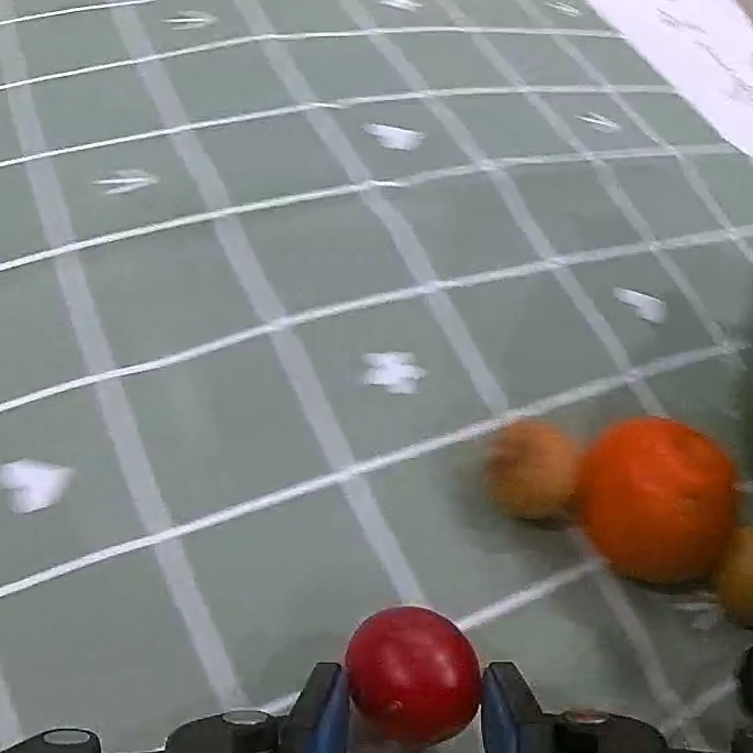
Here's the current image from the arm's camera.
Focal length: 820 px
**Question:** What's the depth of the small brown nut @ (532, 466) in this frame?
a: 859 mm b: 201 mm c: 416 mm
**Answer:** b: 201 mm

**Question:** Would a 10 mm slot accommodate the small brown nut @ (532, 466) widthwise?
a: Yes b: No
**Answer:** b: No

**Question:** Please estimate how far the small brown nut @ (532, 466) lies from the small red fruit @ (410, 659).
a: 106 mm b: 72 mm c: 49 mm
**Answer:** b: 72 mm

